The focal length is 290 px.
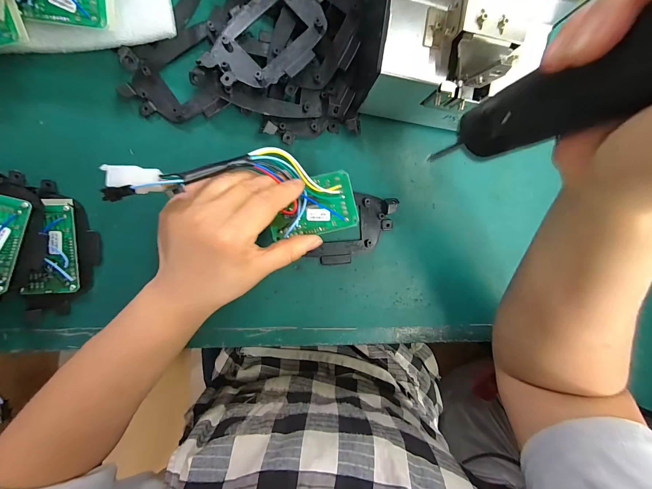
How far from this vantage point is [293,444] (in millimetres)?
224

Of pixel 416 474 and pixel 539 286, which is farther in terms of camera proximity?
pixel 416 474

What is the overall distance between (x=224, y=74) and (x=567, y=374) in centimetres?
35.9

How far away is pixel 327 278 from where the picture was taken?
292 millimetres

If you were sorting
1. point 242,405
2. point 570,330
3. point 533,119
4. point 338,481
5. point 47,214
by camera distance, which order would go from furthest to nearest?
point 242,405
point 47,214
point 338,481
point 570,330
point 533,119

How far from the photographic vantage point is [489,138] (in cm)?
15.4

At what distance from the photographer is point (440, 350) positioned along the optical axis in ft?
2.81

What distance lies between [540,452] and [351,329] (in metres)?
0.17

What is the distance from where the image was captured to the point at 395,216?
0.29m

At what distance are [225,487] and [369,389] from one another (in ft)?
0.69

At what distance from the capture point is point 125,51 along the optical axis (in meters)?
0.24

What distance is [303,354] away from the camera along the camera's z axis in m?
0.42

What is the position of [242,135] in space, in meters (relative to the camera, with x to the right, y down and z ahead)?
(-0.076, -0.101, 0.264)

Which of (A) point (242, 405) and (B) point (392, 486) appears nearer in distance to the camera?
(B) point (392, 486)

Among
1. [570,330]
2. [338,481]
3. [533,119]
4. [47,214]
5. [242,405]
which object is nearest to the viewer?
[533,119]

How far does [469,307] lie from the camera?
312mm

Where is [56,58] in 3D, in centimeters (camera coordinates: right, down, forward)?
(-22.8, -15.7, 24.3)

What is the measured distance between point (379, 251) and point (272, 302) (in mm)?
120

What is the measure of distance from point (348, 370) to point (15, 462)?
314 millimetres

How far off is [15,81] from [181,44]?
0.14 meters

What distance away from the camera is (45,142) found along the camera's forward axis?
244mm

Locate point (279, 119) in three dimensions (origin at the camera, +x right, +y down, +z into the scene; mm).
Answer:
(-42, -114, 260)

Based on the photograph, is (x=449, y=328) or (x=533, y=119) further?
(x=449, y=328)
